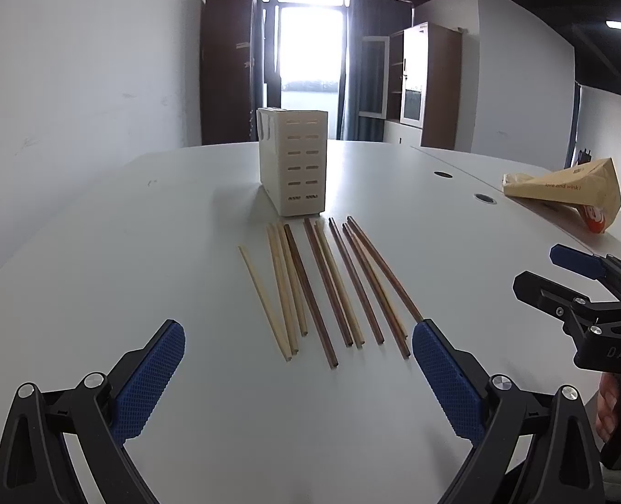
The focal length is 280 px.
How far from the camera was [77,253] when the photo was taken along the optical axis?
0.32 metres

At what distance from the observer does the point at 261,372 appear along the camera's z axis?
0.19 m

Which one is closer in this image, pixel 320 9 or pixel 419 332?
pixel 419 332

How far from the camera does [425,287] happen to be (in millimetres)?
292

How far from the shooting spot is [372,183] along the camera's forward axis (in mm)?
612

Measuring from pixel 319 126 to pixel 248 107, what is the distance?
207.9cm

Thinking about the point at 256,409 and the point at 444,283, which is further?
the point at 444,283

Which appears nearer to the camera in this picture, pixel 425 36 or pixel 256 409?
pixel 256 409

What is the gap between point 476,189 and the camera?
2.125ft

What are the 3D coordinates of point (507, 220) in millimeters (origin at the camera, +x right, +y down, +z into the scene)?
(409, -62, 482)

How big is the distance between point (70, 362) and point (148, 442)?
11.4 centimetres

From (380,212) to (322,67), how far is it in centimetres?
316.8

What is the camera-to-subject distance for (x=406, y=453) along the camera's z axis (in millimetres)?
137

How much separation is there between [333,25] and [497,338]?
3588mm

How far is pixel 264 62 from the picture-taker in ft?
8.92

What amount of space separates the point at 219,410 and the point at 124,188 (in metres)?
0.63

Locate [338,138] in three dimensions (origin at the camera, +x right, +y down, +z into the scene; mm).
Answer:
(348, -1392, 3263)

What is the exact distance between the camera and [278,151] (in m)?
0.38

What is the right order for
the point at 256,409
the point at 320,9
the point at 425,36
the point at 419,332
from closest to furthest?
the point at 419,332 → the point at 256,409 → the point at 425,36 → the point at 320,9

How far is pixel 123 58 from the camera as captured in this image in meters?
0.73

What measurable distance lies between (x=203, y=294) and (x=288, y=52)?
341.6 cm

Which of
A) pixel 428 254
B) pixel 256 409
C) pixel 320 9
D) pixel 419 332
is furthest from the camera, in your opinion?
pixel 320 9

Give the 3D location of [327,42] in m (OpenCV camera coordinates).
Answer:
(0.237, -2.463, 2.655)
